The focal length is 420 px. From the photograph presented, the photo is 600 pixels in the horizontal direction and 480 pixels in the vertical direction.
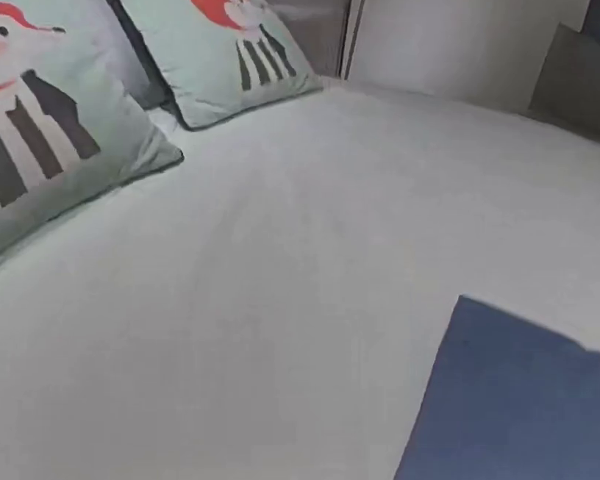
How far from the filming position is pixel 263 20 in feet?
2.777

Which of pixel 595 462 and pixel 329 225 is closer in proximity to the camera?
pixel 595 462

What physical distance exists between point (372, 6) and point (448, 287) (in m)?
2.546

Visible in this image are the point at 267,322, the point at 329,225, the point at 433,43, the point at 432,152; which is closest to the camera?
the point at 267,322

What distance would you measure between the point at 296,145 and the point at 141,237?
288 millimetres

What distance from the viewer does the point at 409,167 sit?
0.546m

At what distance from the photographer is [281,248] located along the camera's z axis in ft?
1.186

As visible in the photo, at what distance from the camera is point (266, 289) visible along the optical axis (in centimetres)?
31.1

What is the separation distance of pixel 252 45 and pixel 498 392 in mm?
773

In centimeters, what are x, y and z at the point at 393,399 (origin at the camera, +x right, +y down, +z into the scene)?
(5.1, 9.0, 22.0)

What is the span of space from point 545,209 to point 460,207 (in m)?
0.126

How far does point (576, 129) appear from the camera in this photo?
1413 millimetres

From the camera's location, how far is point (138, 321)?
0.285 m

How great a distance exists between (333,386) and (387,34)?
260.5 cm

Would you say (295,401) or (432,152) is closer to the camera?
(295,401)

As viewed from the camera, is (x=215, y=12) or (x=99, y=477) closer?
(x=99, y=477)

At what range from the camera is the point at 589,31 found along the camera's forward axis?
189.4 centimetres

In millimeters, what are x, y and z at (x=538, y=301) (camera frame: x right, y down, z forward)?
(192, 44, 298)

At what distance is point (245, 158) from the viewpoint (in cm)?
55.8

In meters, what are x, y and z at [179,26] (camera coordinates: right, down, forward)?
(-0.231, -0.384, 0.696)

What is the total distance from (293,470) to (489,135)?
743 millimetres

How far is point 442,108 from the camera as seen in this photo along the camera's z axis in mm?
928

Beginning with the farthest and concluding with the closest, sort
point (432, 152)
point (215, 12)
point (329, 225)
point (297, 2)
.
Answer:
point (297, 2)
point (215, 12)
point (432, 152)
point (329, 225)
